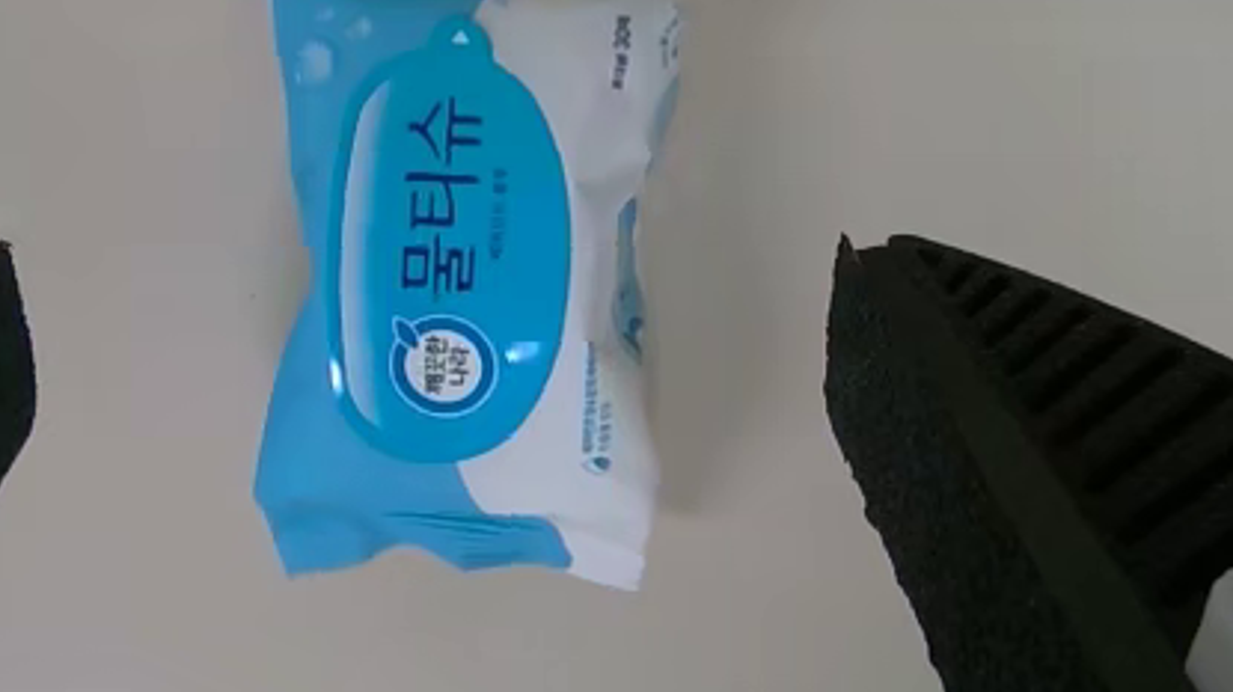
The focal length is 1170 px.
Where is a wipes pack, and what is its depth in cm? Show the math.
Position in the image: (473, 57)
Edge pixels: (301, 223), (634, 237)
Size in the image = sqrt((634 - 301)^2 + (237 - 223)^2) = 333 px
Physical size: about 6.5 cm
Depth = focal length * physical size / size in the image = 1170 * 6.5 / 333 = 22.8 cm
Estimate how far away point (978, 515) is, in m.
0.08
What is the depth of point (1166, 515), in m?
0.08
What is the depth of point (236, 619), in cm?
28.2
